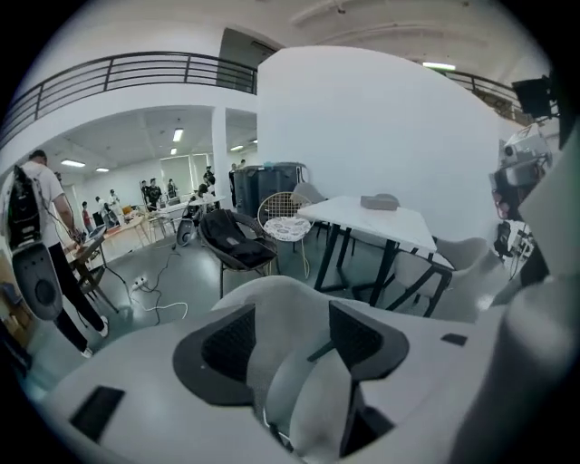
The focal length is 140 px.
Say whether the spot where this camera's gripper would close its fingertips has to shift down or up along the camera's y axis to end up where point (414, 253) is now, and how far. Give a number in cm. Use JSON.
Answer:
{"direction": "down", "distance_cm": 11.7}

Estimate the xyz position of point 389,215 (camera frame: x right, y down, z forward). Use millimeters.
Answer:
(590, -103, 722)

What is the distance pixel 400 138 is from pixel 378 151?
30.1 centimetres

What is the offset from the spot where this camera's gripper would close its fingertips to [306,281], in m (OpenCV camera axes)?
(0.135, 0.415, 1.141)

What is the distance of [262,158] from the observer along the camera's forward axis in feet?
8.902

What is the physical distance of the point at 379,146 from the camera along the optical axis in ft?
4.232

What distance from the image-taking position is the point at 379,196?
121.8 cm

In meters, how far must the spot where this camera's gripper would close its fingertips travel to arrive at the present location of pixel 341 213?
0.690

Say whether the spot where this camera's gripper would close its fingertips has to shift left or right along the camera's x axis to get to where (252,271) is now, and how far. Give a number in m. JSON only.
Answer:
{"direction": "left", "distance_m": 0.421}

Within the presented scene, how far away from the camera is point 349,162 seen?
5.271ft

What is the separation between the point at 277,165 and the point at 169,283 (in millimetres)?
1842

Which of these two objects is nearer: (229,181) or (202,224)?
(202,224)

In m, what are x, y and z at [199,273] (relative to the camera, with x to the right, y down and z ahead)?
(-1.009, 0.452, 1.308)

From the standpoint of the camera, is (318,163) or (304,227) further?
(318,163)

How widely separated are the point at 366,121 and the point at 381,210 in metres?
1.321

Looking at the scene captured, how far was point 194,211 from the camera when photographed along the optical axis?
6.428 feet

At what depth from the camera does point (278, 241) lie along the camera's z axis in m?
1.911

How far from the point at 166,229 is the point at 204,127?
291.3 cm

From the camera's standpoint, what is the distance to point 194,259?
1.515 m

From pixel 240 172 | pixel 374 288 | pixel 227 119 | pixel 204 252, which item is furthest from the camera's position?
pixel 227 119

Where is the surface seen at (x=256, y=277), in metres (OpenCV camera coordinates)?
(-0.353, 0.453, 1.295)

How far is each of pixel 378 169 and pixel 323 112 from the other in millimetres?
1136

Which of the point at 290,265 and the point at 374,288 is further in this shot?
the point at 290,265

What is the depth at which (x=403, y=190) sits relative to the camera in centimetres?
127.5

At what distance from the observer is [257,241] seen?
3.617 feet

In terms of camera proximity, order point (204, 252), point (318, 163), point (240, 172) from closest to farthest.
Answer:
1. point (204, 252)
2. point (318, 163)
3. point (240, 172)

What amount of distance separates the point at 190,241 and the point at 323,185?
2.272m
